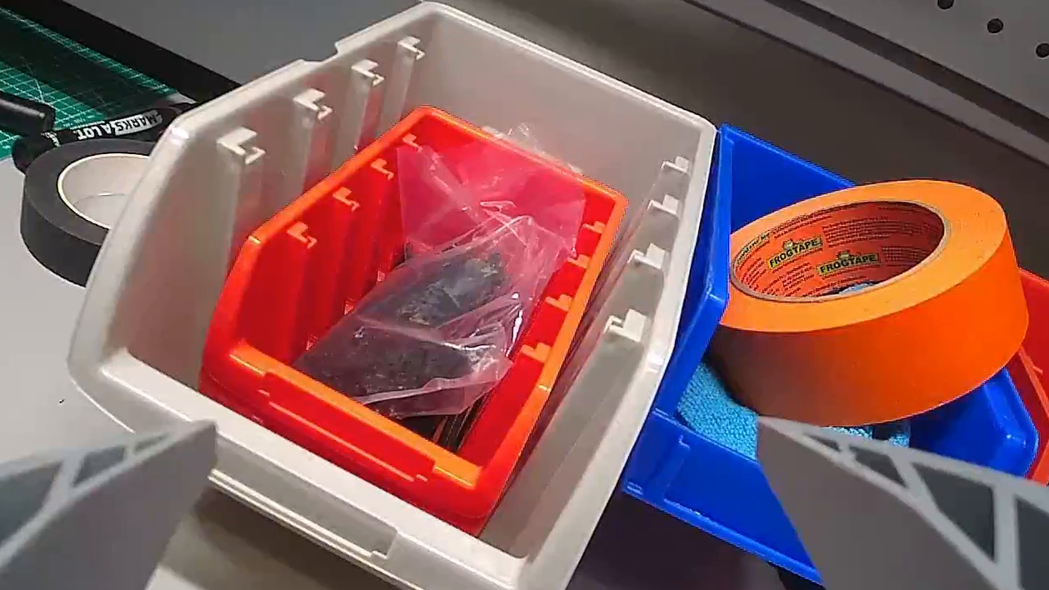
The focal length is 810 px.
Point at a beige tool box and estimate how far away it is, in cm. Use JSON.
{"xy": [362, 530], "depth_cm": 21.2}
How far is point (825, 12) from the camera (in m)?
0.368
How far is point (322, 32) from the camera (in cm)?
41.0
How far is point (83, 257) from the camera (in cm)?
36.2
